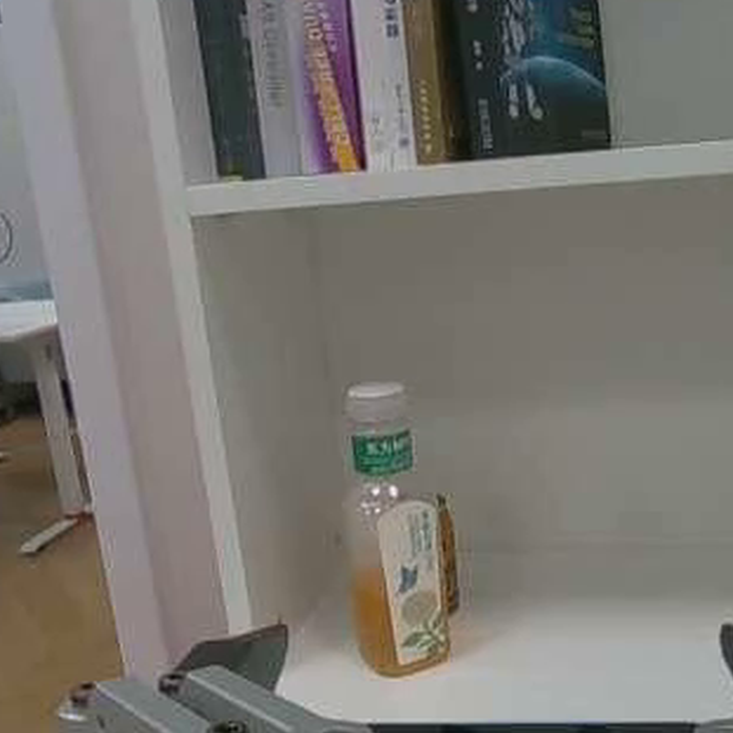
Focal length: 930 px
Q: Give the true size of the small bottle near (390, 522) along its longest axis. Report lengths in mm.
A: 200 mm
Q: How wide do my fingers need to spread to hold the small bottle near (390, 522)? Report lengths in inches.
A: 2.4 in
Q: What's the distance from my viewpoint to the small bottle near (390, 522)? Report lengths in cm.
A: 60.8 cm
